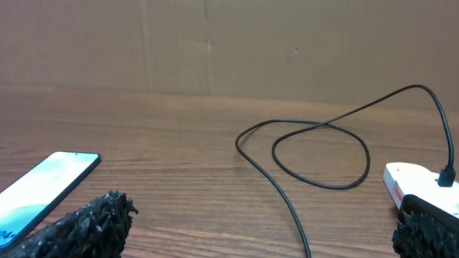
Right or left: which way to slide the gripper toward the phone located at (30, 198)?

left

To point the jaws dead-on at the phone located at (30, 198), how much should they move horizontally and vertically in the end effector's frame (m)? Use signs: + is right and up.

[-0.285, -0.165]

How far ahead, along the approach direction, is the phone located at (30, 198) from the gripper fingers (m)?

0.178

